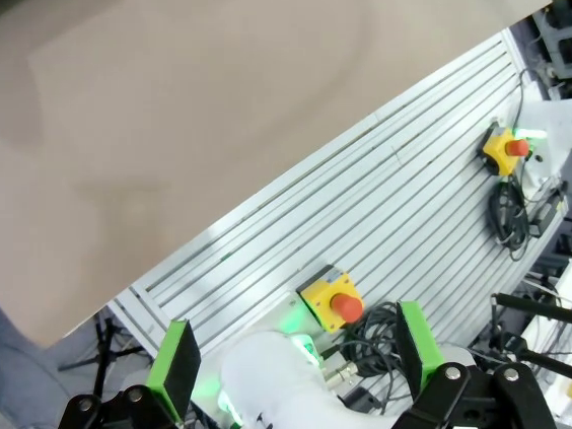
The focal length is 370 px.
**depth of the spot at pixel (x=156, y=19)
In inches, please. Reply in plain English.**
The distance from the camera to the spot at pixel (x=156, y=19) is 13.5 inches.

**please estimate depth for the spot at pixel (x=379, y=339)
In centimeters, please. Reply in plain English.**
The spot at pixel (x=379, y=339) has a depth from the camera of 63.4 centimeters.

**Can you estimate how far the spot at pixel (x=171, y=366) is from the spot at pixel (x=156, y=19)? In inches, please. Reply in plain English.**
The segment joining the spot at pixel (x=156, y=19) and the spot at pixel (x=171, y=366) has a length of 14.3 inches.

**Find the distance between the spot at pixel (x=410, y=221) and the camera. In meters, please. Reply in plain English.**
Seen from the camera, the spot at pixel (x=410, y=221) lies at a depth of 0.664 meters.

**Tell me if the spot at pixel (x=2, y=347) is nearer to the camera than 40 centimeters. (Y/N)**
N

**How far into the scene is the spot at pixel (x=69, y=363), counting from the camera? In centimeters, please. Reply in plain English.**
In this image, the depth of the spot at pixel (x=69, y=363) is roughly 114.7 centimeters.

